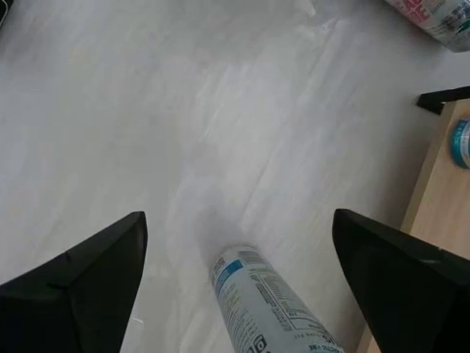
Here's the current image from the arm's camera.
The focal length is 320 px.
> Would a gripper entering from the left border of the photo reach the light wooden board at pixel (x=463, y=216) sooner than one entering from the right border?
no
> Which side edge of the frame is the light wooden board at pixel (x=463, y=216) closest to: right or left?
right
